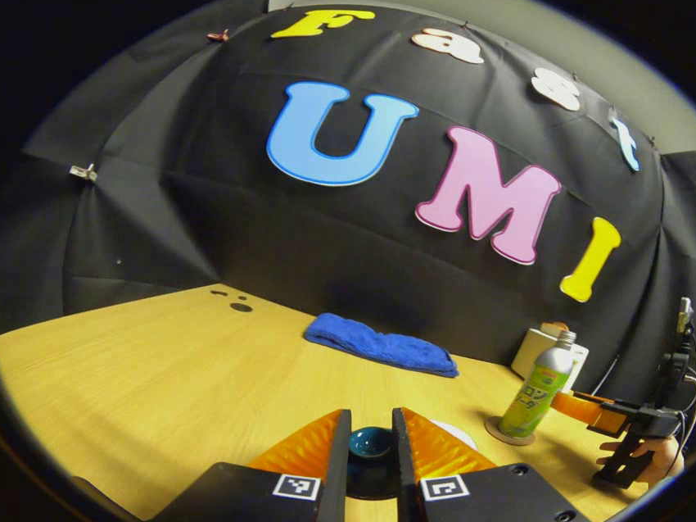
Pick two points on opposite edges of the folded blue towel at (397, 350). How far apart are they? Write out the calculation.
True size ≈ 34.8 cm
Edges: (309, 325), (456, 367)
Size in the image = sqrt((456 - 309)^2 + (367 - 325)^2) = 153 px
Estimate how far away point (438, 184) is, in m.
0.610
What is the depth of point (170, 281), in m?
0.586
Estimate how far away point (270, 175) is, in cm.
56.5
